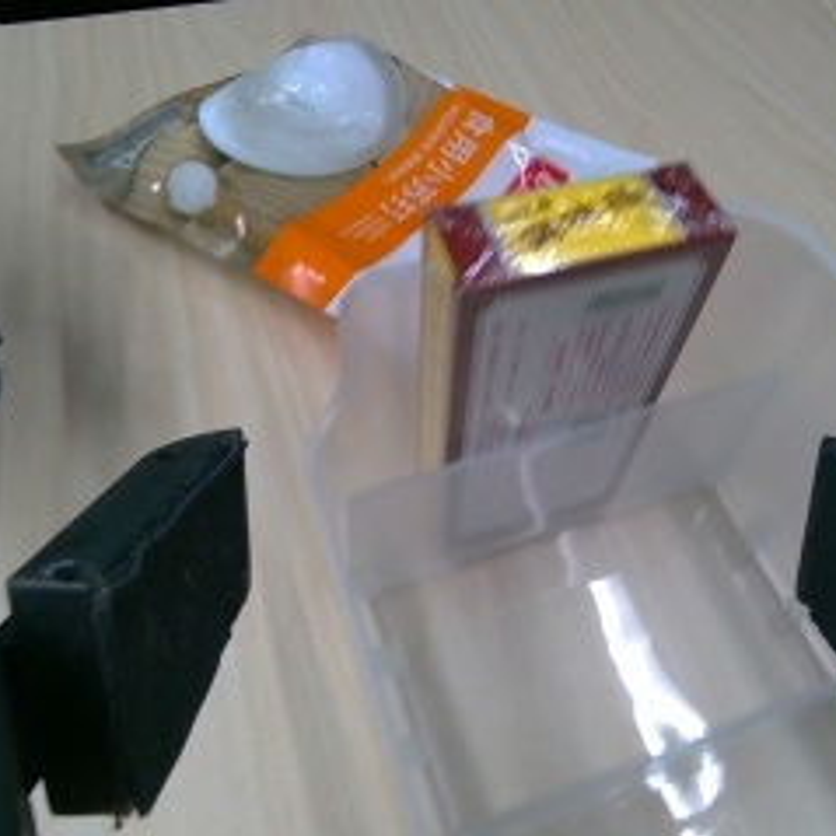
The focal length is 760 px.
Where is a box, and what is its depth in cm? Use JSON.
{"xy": [571, 271], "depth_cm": 14.6}
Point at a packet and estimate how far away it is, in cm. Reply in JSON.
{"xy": [288, 166], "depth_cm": 31.2}
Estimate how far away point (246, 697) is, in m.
0.217
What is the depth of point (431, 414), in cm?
18.9
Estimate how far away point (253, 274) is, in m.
0.310
